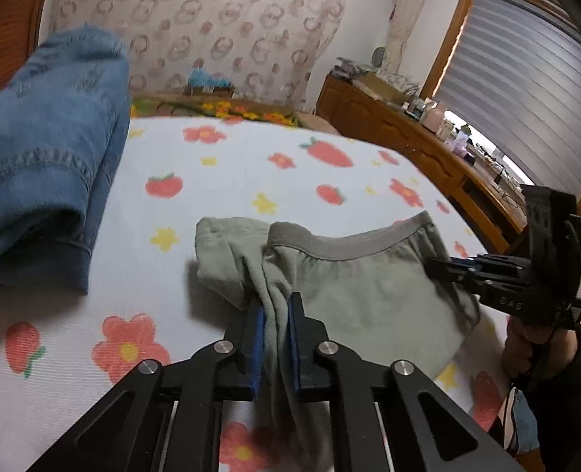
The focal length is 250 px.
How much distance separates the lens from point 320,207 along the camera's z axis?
237 mm

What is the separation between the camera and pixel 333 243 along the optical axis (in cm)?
18.6

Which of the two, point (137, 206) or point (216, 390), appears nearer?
point (216, 390)

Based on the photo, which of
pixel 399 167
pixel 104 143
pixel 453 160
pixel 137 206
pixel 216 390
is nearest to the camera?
pixel 216 390

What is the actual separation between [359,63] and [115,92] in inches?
90.80

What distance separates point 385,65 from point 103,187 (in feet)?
7.405

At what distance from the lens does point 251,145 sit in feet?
0.917

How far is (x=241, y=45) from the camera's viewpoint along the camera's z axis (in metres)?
1.439

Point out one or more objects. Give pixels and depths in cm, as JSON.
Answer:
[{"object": "wooden cabinet", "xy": [422, 148], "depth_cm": 127.5}, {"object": "flowered bed sheet", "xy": [223, 180], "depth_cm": 21.6}]

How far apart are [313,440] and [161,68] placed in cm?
207.9

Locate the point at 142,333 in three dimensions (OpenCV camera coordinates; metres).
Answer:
(-0.078, 0.052, 0.106)

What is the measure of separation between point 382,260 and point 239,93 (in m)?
1.998

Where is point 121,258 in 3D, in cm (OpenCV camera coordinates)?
(-10.7, 1.4, 12.9)

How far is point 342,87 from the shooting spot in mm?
1765

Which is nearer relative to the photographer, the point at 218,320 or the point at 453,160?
the point at 218,320

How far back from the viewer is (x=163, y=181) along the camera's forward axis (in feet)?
0.624

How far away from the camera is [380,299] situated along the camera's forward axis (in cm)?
16.8

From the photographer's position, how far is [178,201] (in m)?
0.180
